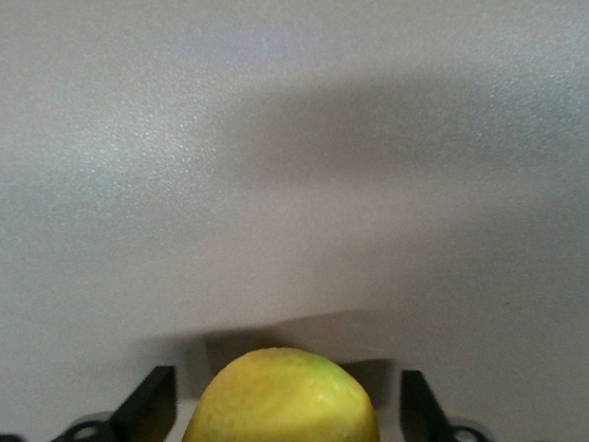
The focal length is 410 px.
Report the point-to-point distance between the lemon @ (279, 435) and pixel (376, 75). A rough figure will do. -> As the crow flies, the lemon @ (279, 435) to pixel (376, 75) is 109 millimeters.
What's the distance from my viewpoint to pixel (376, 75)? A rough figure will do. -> The z-distance from the camera to pixel (376, 75) is 132 millimeters.
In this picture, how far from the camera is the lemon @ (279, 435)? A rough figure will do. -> Along the camera's viewing axis, the lemon @ (279, 435) is 100 millimeters out.
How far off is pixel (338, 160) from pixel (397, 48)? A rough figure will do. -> The direct distance between pixel (397, 48) and pixel (338, 160) works out to 39 millimeters.
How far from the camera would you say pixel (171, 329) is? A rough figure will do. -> In camera coordinates, pixel (171, 329) has a depth of 151 millimeters.
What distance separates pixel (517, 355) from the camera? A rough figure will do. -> Seen from the camera, pixel (517, 355) lies at a depth of 147 millimeters.
